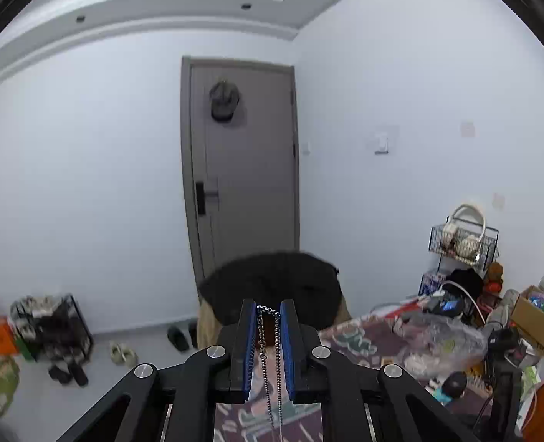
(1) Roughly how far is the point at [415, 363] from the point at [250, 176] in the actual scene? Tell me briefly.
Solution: Around 152.6 centimetres.
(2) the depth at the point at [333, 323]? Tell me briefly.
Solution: Estimated at 72.3 centimetres.
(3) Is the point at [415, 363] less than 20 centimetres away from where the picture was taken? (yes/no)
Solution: no
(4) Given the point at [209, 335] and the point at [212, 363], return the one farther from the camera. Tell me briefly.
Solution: The point at [209, 335] sits farther back.
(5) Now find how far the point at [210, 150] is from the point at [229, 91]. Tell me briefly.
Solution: Estimated: 43.2 centimetres.
